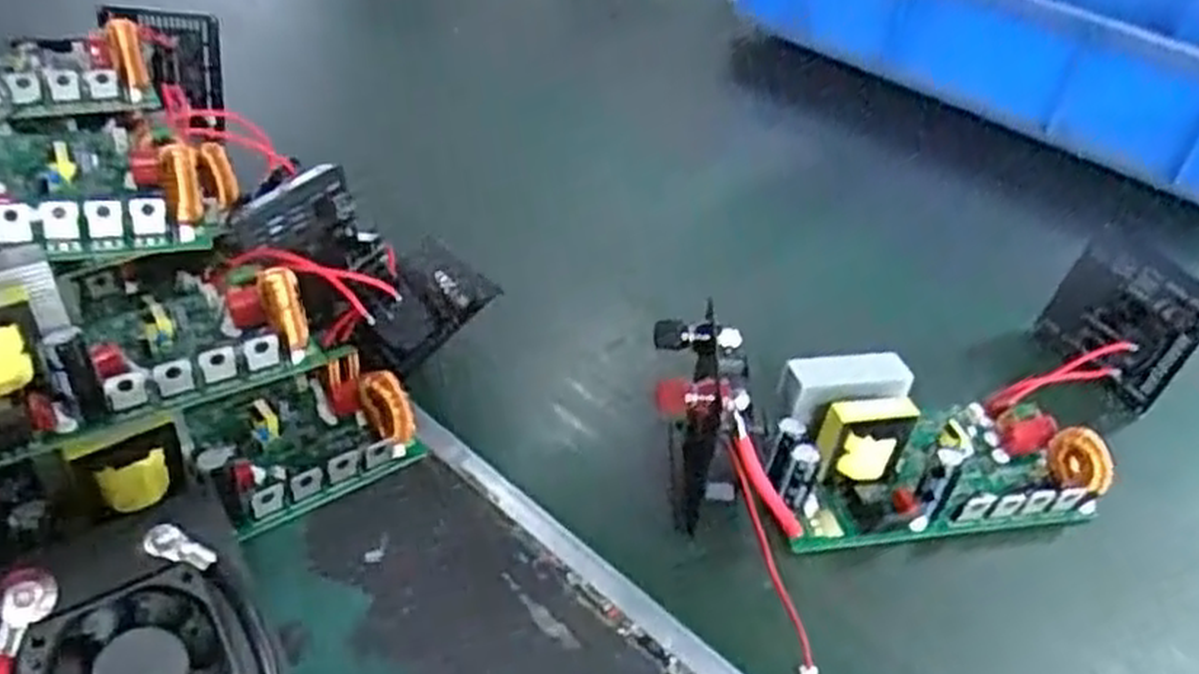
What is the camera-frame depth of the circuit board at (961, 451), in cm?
51.8
